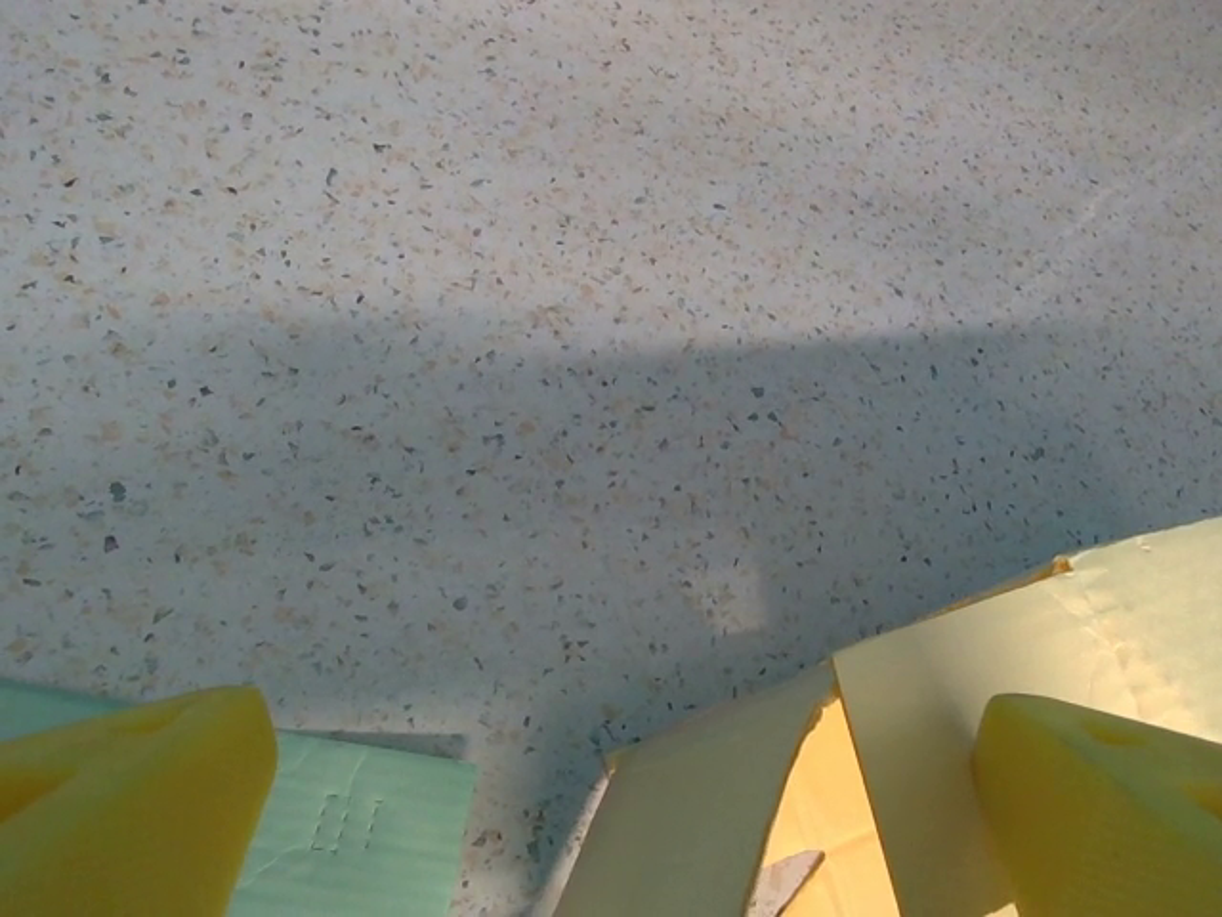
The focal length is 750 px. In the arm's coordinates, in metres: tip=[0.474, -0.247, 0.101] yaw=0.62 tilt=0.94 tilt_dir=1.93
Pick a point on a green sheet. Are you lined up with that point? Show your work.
Green sheet: pixel (363, 822)
Going straight down, the gripper lands at: (494, 756)
Gap right in the picture ≈ -0.027 m
Gap up in the picture ≈ -0.014 m
Picture right, in the arm's axes = (cos(yaw), sin(yaw)) = (cos(0.62), sin(0.62)) = (0.814, 0.581)
Picture up, in the arm's axes = (-sin(yaw), cos(yaw)) = (-0.581, 0.814)
Move = gap right * picture right + gap up * picture up = -0.027 * (0.814, 0.581) + (-0.014) * (-0.581, 0.814) = (-0.014, -0.027) m
Goal = tip + move = (0.474, -0.247) + (-0.014, -0.027) = (0.460, -0.274) m
Length of the move = sqrt((-0.014)^2 + (-0.027)^2) = 0.030 m
Lined up (within 0.02 m)? 0.030 >= 0.02, so no
